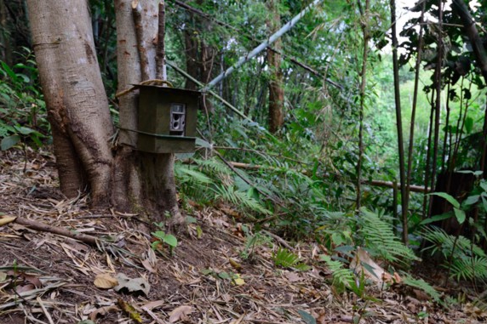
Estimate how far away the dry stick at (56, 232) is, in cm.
164.0
